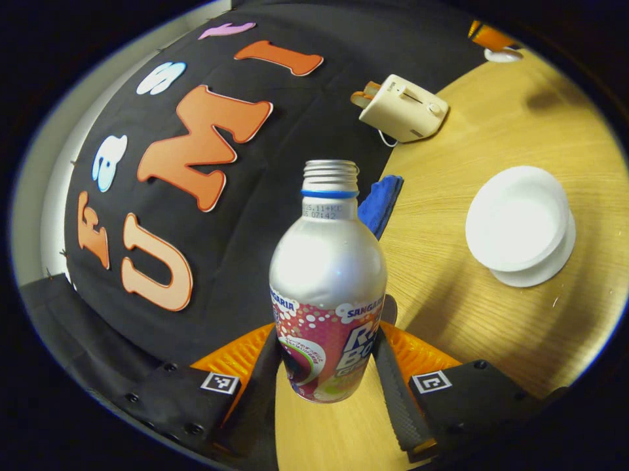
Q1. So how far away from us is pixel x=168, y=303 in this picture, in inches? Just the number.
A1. 20.4

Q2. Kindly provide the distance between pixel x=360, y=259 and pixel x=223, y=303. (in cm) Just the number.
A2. 58.1

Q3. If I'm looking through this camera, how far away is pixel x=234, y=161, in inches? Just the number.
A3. 19.1

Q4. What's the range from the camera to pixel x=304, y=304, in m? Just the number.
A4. 0.086

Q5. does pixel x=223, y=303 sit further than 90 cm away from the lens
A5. No

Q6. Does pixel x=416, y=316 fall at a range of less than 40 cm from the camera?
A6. Yes

